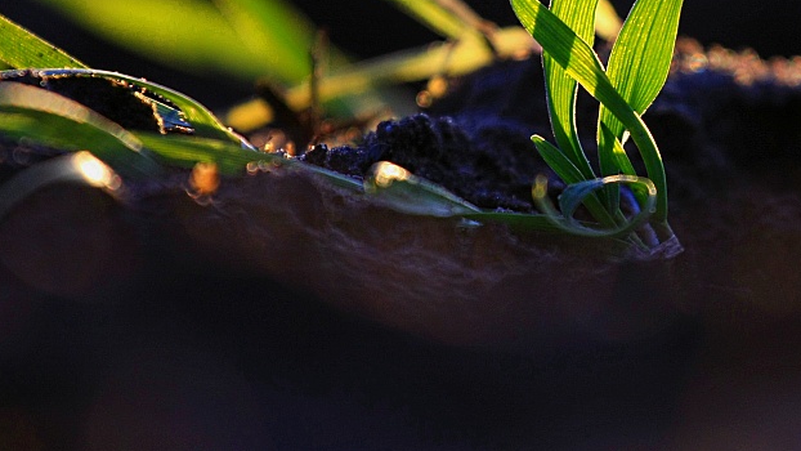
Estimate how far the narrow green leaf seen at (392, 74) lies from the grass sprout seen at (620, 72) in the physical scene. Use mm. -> Best guess: 97 millimetres.
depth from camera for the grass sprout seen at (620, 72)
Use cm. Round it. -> Somewhere near 24 centimetres.
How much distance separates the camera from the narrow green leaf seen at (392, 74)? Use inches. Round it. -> 13 inches.
